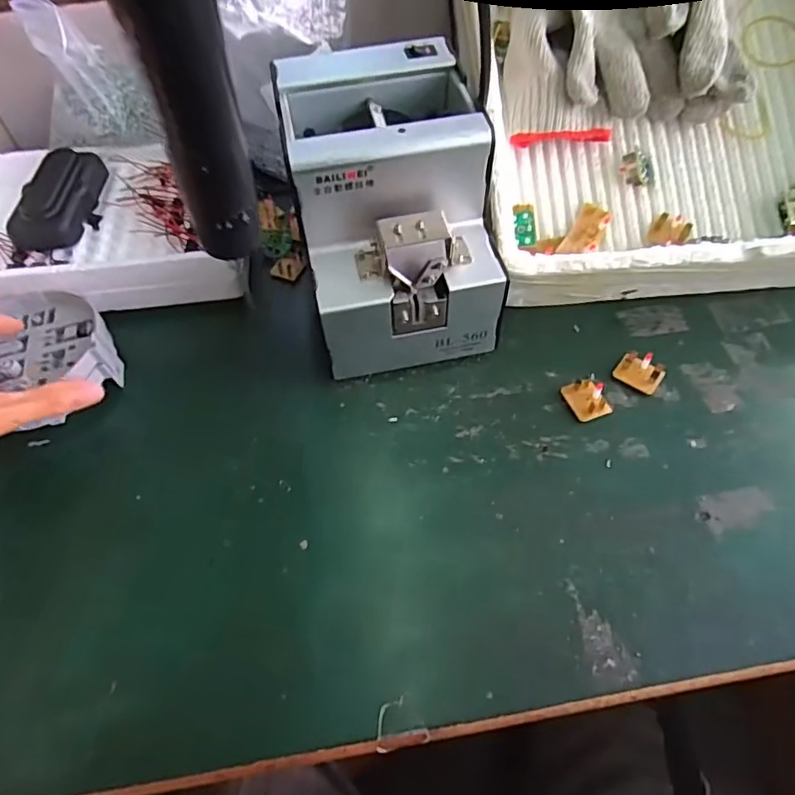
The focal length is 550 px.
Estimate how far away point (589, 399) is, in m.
0.382
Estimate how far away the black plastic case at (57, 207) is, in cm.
44.6
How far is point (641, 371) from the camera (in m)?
0.390
